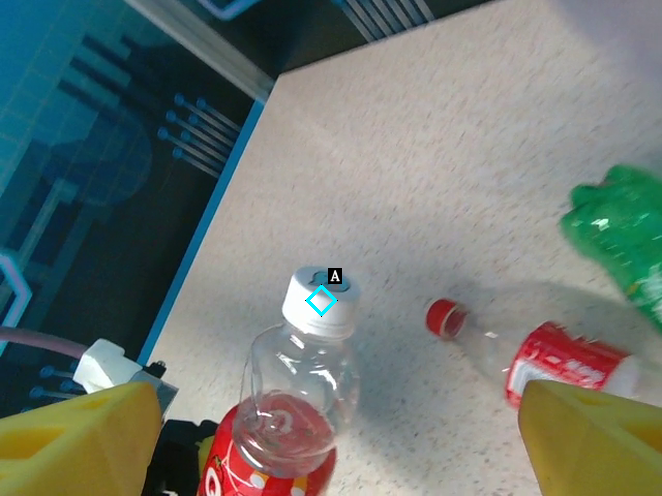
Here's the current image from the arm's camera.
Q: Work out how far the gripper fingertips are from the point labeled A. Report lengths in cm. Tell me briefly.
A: It measures 7.6 cm.
